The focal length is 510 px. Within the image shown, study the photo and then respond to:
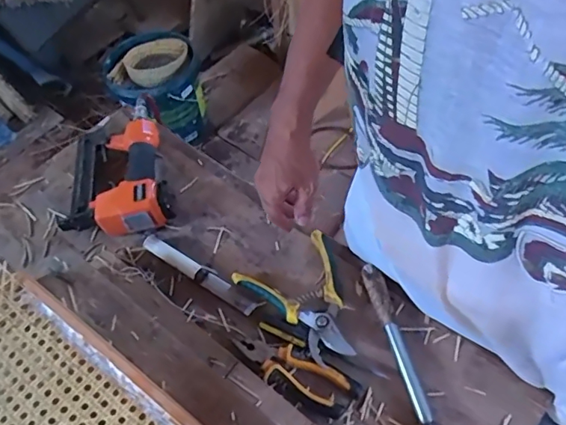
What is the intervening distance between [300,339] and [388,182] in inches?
13.02

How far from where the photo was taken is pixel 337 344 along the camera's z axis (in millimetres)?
609

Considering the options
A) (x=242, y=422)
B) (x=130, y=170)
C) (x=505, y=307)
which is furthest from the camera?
(x=130, y=170)

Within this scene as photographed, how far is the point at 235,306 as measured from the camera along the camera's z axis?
67.5cm

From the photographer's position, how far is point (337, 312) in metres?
0.643

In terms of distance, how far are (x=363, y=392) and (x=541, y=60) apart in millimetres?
473

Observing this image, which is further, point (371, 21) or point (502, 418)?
point (502, 418)

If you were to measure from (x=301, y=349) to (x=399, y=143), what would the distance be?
14.71 inches

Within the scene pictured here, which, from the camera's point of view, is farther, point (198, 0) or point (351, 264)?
point (198, 0)

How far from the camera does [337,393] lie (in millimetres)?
599

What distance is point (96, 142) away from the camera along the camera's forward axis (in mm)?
844

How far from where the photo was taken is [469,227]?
32.9cm

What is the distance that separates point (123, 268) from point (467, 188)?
512 mm

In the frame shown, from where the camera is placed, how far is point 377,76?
29.6 cm

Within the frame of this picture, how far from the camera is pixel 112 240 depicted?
2.469ft

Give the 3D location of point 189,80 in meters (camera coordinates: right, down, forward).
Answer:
(-0.318, -0.449, 1.724)

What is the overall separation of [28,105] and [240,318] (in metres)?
1.979

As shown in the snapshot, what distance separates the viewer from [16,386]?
1.702 ft

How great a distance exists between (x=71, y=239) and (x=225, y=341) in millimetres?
295

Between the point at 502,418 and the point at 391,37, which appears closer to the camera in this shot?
the point at 391,37

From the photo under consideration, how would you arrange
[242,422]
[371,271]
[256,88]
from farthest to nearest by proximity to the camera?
[256,88], [371,271], [242,422]

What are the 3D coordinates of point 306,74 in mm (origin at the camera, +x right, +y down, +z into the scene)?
(25, -151, 554)

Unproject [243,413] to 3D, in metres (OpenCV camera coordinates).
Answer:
(-0.042, 0.212, 0.535)
